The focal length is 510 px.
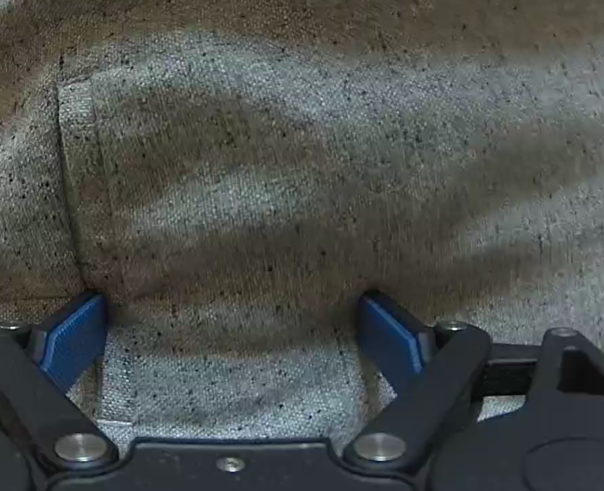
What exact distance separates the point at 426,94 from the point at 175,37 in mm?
75

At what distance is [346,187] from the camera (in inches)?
5.39

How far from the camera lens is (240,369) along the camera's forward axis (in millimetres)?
145

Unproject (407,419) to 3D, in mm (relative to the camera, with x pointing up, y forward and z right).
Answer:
(-27, 74, 17)

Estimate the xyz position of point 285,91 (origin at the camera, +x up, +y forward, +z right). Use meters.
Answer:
(0.042, 0.134, -0.004)

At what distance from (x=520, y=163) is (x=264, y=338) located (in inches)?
3.80

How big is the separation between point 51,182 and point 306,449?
4.06 inches

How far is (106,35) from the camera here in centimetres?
12.8

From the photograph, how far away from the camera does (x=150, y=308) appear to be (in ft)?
0.457

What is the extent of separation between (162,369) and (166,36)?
97mm

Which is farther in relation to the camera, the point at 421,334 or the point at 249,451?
the point at 421,334

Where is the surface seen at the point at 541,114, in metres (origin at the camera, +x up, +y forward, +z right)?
(0.041, 0.154, 0.083)

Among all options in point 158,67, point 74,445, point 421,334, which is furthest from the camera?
point 158,67

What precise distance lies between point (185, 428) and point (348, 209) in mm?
81

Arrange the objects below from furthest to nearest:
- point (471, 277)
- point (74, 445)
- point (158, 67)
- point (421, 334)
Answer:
point (471, 277) → point (158, 67) → point (421, 334) → point (74, 445)

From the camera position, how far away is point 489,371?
98 millimetres

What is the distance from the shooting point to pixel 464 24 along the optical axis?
14.6 centimetres

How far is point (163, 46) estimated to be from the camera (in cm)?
12.9

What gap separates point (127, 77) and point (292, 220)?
60 mm

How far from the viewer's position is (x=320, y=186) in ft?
0.445

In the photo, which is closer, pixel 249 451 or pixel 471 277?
pixel 249 451

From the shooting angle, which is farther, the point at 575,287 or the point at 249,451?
the point at 575,287

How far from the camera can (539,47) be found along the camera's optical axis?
155mm
